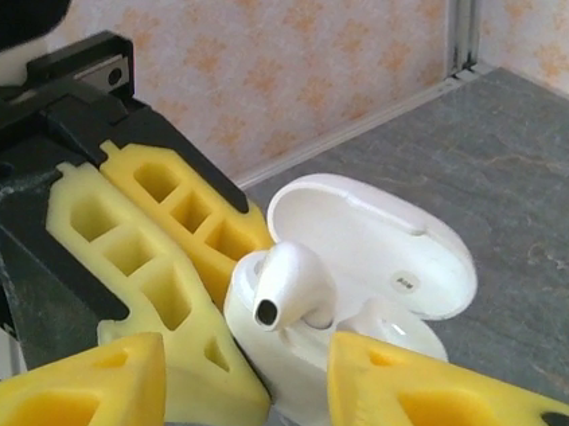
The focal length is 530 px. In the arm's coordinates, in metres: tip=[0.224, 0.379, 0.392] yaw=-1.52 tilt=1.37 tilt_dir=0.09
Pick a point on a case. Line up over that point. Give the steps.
Case: pixel (281, 366)
Going straight down, the gripper lands at: (262, 395)
Gap right in the image ≈ 0.005 m
Gap up in the image ≈ 0.004 m
Image right, in the arm's axes = (cos(yaw), sin(yaw)) = (cos(-1.52), sin(-1.52)) = (0.051, -0.999)
Image up, in the arm's axes = (-sin(yaw), cos(yaw)) = (0.999, 0.051)
Move = gap right × image right + gap up × image up = 0.005 × (0.051, -0.999) + 0.004 × (0.999, 0.051) = (0.004, -0.005) m
New position = tip + move = (0.224, 0.379) + (0.004, -0.005) = (0.228, 0.374) m
Distance to move = √(0.004² + (-0.005)²) = 0.006 m
Lined up already (within 0.02 m)? 0.006 < 0.02, so yes
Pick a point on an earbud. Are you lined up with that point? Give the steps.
Earbud: pixel (292, 282)
Going straight down, the gripper lands at: (262, 395)
Gap right in the image ≈ 0.009 m
Gap up in the image ≈ 0.009 m
Image right, in the arm's axes = (cos(yaw), sin(yaw)) = (cos(-1.52), sin(-1.52)) = (0.051, -0.999)
Image up, in the arm's axes = (-sin(yaw), cos(yaw)) = (0.999, 0.051)
Move = gap right × image right + gap up × image up = 0.009 × (0.051, -0.999) + 0.009 × (0.999, 0.051) = (0.009, -0.009) m
New position = tip + move = (0.224, 0.379) + (0.009, -0.009) = (0.233, 0.370) m
Distance to move = √(0.009² + (-0.009)²) = 0.013 m
Lined up (within 0.02 m)? 0.013 < 0.02, so yes
